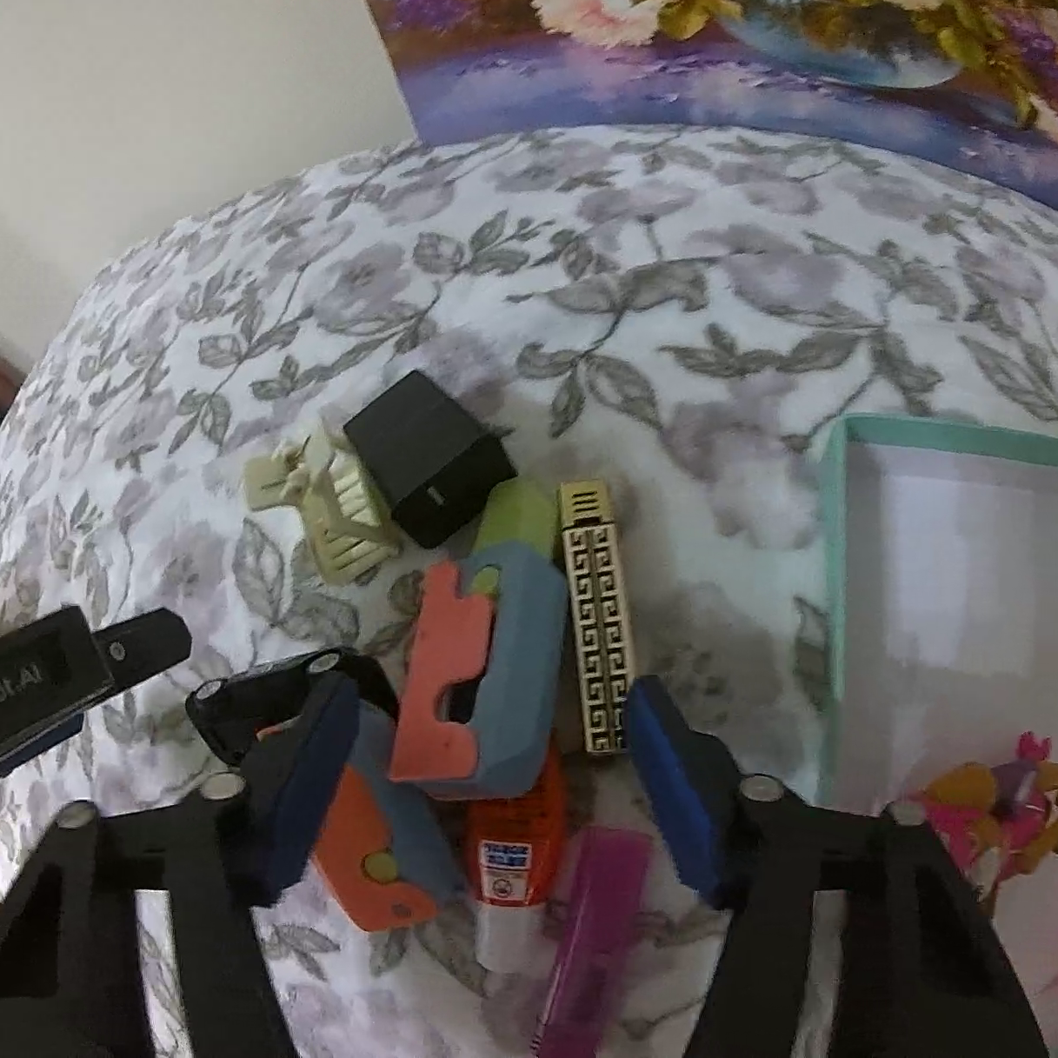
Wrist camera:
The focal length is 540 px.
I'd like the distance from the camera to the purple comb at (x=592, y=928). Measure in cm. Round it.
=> 12 centimetres
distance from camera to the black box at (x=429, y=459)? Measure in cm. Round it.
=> 17 centimetres
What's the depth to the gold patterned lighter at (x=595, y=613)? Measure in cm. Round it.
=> 14 centimetres
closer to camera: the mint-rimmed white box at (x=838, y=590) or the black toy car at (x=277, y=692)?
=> the mint-rimmed white box
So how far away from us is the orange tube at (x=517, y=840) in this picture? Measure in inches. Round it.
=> 5 inches
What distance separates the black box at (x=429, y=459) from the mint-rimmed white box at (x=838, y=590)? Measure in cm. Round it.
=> 13 centimetres
